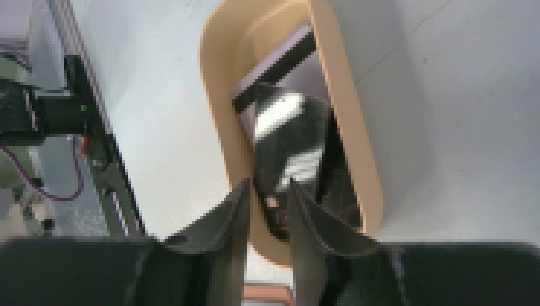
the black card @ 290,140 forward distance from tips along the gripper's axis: 46mm.
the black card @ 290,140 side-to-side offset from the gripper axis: 14mm right.
